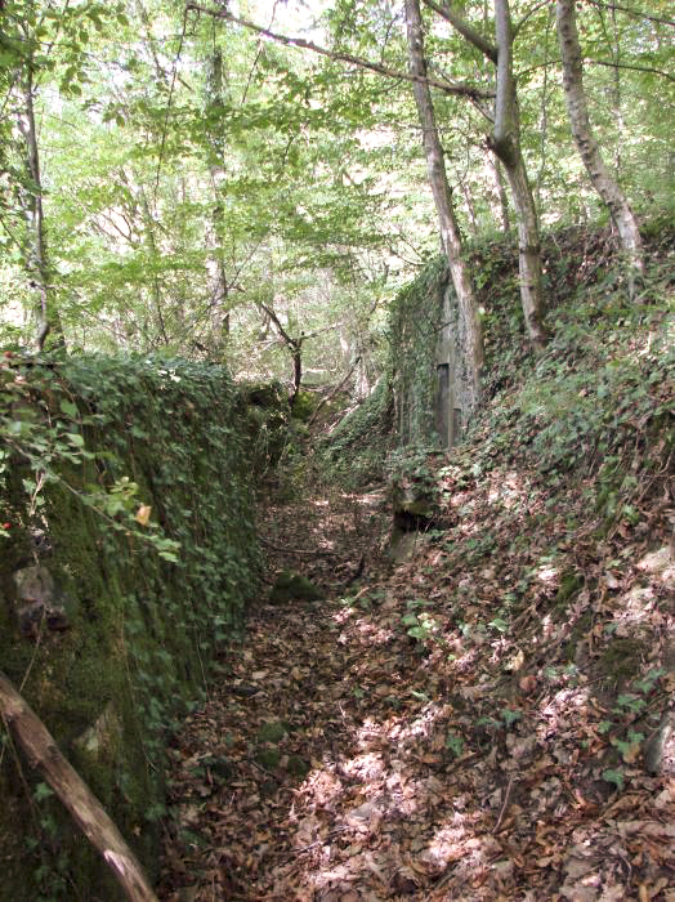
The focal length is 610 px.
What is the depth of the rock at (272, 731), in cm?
493.8
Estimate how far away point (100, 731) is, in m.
3.350
